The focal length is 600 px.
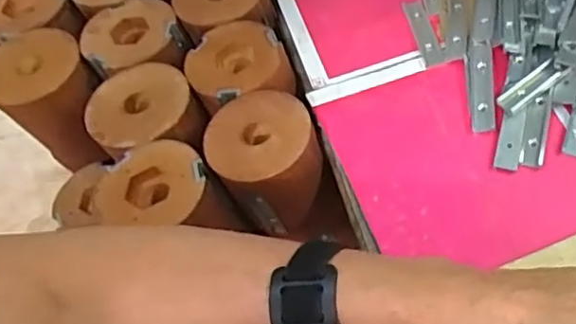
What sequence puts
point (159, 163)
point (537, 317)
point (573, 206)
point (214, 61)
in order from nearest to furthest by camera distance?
point (537, 317)
point (573, 206)
point (159, 163)
point (214, 61)

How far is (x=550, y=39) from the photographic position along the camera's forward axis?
0.459 meters

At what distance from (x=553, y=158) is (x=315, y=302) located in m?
0.225

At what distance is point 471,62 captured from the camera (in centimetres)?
47.6

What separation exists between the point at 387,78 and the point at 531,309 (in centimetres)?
26.4

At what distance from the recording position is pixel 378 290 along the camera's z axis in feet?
1.026

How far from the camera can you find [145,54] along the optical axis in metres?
0.531

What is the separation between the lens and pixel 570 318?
0.878 feet

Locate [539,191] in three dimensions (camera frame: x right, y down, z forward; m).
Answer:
(0.185, 0.024, 0.417)

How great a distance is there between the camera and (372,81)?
497mm

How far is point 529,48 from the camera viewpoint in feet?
1.528

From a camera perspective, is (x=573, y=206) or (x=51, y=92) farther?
(x=51, y=92)

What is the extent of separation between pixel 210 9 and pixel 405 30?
0.556 ft

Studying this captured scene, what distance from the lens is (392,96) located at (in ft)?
1.600

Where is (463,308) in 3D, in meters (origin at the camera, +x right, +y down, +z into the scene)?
(0.088, 0.074, 0.293)

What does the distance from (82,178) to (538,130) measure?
41.5 centimetres

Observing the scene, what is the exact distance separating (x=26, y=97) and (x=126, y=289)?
25.8 centimetres

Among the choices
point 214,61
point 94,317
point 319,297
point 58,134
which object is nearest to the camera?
point 319,297

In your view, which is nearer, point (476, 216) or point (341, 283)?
point (341, 283)

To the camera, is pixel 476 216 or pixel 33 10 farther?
pixel 33 10

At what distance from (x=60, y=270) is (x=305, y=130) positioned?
17.6 cm

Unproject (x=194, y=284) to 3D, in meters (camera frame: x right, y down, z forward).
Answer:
(-0.044, 0.062, 0.335)

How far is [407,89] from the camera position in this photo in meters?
0.487
